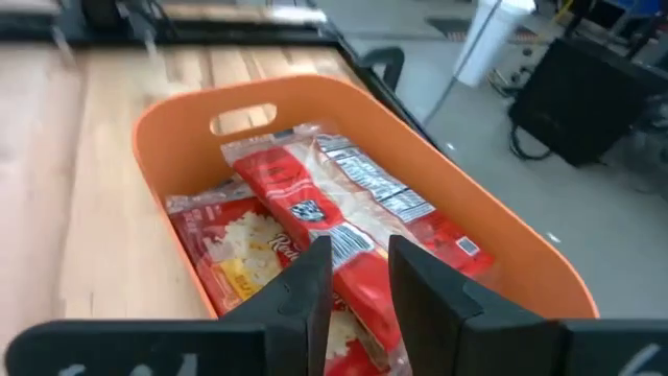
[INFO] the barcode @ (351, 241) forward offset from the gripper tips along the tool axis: 86 mm
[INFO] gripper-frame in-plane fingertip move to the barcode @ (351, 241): right by 1 mm, down by 46 mm
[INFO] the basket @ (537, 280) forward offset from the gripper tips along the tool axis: 81 mm
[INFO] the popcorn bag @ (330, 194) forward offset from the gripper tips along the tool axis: 121 mm
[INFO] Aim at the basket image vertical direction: down
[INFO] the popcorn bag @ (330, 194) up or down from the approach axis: down
